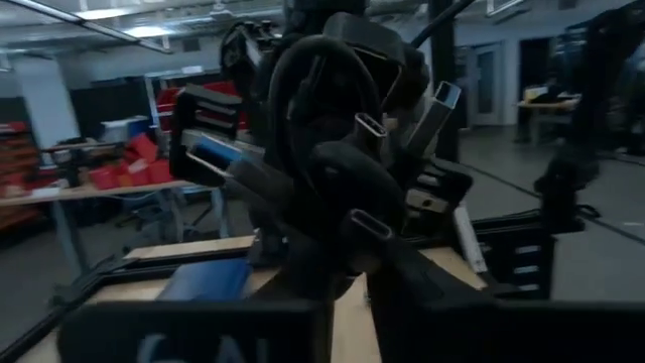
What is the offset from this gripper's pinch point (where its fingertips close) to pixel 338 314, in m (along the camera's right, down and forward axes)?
(0.011, 0.186, 0.408)

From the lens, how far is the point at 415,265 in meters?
0.075

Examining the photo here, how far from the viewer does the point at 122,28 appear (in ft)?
15.654

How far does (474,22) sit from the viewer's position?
5.438m

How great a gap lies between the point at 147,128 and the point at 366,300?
482.5cm

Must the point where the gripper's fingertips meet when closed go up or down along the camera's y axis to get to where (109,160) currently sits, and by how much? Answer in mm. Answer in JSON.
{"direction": "up", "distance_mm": 210}

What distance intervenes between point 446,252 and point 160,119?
15.469 ft

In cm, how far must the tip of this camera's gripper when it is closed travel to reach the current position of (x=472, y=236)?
60.2

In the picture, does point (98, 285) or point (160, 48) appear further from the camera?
point (160, 48)

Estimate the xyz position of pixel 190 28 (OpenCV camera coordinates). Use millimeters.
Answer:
(-2082, -2424, 5031)

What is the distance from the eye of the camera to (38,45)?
459.7cm

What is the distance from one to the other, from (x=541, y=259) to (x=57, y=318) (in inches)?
38.11

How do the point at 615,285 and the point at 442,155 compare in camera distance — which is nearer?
the point at 442,155

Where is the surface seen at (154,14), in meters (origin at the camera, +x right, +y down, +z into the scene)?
(-2.565, -2.562, 4.865)

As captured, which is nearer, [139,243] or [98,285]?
[98,285]

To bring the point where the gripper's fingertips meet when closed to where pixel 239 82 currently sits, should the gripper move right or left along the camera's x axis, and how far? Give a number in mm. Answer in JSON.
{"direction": "left", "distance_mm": 148}

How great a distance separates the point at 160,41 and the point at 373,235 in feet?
19.629

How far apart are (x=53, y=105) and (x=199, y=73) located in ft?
6.787

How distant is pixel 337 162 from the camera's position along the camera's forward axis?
10.1 cm

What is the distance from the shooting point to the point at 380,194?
10.2 cm

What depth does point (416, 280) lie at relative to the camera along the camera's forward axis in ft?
0.220

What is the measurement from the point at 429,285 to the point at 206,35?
5.903 meters

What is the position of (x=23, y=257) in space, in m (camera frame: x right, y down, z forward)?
(-3.189, 0.770, 3.419)

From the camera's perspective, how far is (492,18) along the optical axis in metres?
5.368

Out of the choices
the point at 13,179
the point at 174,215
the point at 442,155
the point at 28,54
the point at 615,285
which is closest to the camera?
the point at 442,155

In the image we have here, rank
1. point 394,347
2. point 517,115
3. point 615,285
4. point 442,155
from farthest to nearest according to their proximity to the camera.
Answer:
point 517,115 > point 615,285 > point 442,155 > point 394,347

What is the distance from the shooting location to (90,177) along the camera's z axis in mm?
2430
